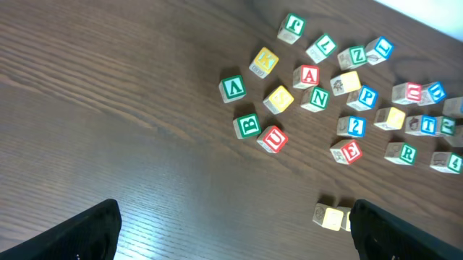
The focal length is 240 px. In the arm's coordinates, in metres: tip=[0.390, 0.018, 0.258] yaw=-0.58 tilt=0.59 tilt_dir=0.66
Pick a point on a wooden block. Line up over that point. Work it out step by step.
Wooden block: at (265, 61)
Going straight down, the gripper lands at: (194, 169)
Gap right in the image ≈ 0.099 m
Gap up in the image ≈ 0.163 m
Image right, in the arm's axes = (cos(yaw), sin(yaw)) = (cos(-0.58), sin(-0.58)) = (0.836, -0.548)
Image up, in the arm's axes = (-sin(yaw), cos(yaw)) = (0.548, 0.836)
Move = gap right × image right + gap up × image up = 0.099 × (0.836, -0.548) + 0.163 × (0.548, 0.836) = (0.172, 0.082) m
Goal = tip + move = (0.390, 0.018) + (0.172, 0.082) = (0.562, 0.100) m
Distance to move = √(0.172² + 0.082²) = 0.191 m
Already lined up (within 0.02 m)? 0.191 ≥ 0.02, so no
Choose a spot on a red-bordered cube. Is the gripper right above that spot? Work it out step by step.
Red-bordered cube: at (272, 140)
Going straight down, the gripper lands at: (194, 169)
Gap right in the image ≈ 0.110 m
Gap up in the image ≈ 0.044 m
Image right, in the arm's axes = (cos(yaw), sin(yaw)) = (cos(-0.58), sin(-0.58)) = (0.836, -0.548)
Image up, in the arm's axes = (-sin(yaw), cos(yaw)) = (0.548, 0.836)
Move = gap right × image right + gap up × image up = 0.110 × (0.836, -0.548) + 0.044 × (0.548, 0.836) = (0.116, -0.023) m
Goal = tip + move = (0.390, 0.018) + (0.116, -0.023) = (0.506, -0.005) m
Distance to move = √(0.116² + (-0.023)²) = 0.118 m
Lined up (within 0.02 m)? 0.118 ≥ 0.02, so no
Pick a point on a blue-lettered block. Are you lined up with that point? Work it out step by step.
Blue-lettered block: at (362, 97)
Going straight down, the gripper lands at: (194, 169)
Gap right in the image ≈ 0.263 m
Gap up in the image ≈ 0.116 m
Image right, in the arm's axes = (cos(yaw), sin(yaw)) = (cos(-0.58), sin(-0.58)) = (0.836, -0.548)
Image up, in the arm's axes = (-sin(yaw), cos(yaw)) = (0.548, 0.836)
Move = gap right × image right + gap up × image up = 0.263 × (0.836, -0.548) + 0.116 × (0.548, 0.836) = (0.283, -0.047) m
Goal = tip + move = (0.390, 0.018) + (0.283, -0.047) = (0.673, -0.029) m
Distance to move = √(0.283² + (-0.047)²) = 0.287 m
Lined up (within 0.02 m)? 0.287 ≥ 0.02, so no
